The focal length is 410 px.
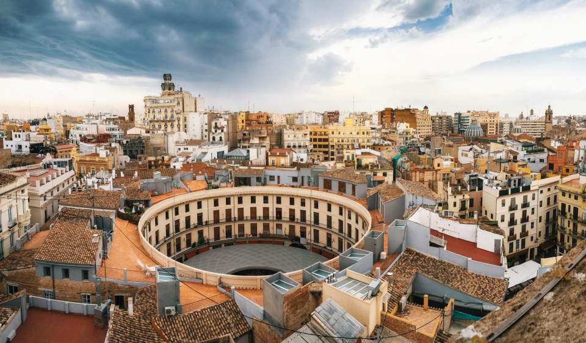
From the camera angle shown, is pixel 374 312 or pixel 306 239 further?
pixel 306 239

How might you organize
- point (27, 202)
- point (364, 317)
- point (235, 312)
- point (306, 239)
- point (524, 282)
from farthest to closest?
point (306, 239) > point (27, 202) > point (524, 282) > point (235, 312) > point (364, 317)

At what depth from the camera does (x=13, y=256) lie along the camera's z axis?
2452 cm

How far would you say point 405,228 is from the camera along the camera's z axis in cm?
2445

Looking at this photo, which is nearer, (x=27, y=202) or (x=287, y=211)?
(x=27, y=202)

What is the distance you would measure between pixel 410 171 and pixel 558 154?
20417mm

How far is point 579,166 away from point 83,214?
49.6 m

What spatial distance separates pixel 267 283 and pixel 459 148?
185ft

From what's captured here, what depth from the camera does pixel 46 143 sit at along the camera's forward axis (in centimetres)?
7719

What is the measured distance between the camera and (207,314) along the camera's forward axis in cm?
1861

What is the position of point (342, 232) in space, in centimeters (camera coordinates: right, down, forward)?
(505, 613, 4147)

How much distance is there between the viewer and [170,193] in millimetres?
43188

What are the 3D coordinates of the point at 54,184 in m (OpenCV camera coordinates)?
(-24.22, 1.36, 41.53)

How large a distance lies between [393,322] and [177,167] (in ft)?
145

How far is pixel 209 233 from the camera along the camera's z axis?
4425cm

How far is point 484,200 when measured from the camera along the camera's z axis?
132 feet

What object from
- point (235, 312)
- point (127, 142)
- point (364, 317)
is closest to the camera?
point (364, 317)

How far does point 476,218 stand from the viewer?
31000 mm

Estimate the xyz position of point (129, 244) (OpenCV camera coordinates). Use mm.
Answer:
(-11474, 5147, 28719)

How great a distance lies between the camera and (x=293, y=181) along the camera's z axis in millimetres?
47875

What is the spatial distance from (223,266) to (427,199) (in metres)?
19.8

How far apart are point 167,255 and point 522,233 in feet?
115

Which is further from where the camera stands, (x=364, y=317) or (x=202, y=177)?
(x=202, y=177)
